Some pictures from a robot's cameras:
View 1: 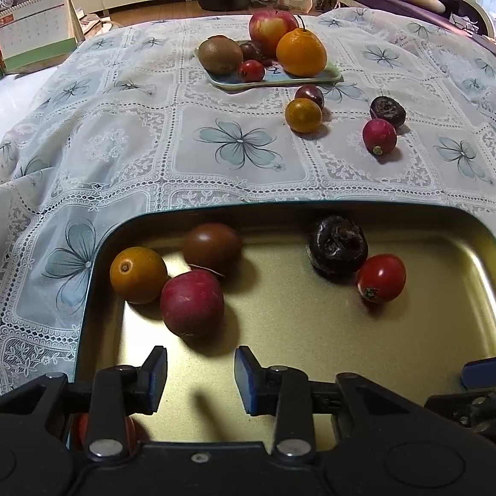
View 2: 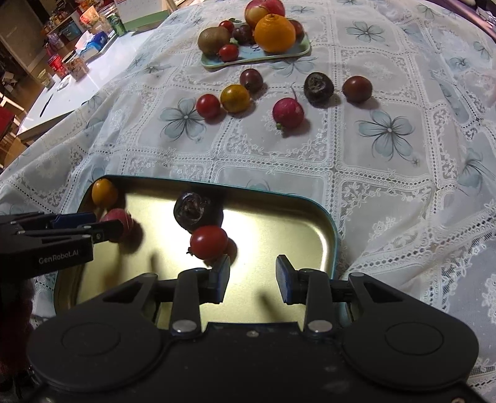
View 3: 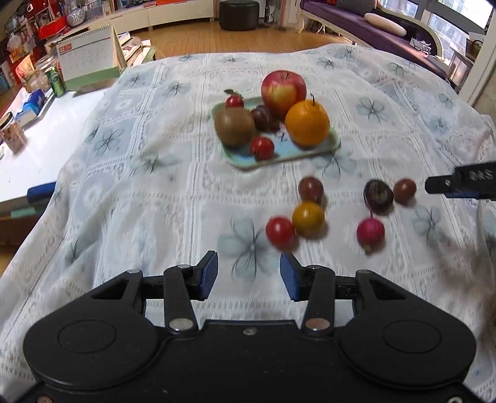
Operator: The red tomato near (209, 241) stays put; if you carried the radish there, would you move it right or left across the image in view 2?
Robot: left
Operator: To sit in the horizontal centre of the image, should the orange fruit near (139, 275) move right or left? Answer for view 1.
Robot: right
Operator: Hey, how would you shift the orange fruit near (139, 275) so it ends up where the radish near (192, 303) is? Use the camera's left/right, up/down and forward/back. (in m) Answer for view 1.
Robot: right by 0.034, down by 0.016, back by 0.014
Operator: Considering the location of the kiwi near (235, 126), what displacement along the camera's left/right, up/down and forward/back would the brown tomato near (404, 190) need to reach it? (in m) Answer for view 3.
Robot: left by 0.238, up by 0.088, forward by 0.036
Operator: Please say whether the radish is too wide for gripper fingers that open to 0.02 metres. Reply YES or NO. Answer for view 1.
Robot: YES.
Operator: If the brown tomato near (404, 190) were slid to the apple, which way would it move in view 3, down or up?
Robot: up
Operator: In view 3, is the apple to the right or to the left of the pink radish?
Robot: left
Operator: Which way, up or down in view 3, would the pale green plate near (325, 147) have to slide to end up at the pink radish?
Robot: down
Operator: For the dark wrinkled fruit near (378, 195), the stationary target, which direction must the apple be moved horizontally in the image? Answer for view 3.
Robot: right
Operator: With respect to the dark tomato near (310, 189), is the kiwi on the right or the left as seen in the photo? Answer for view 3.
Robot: left
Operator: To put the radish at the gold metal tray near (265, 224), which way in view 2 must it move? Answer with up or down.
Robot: down
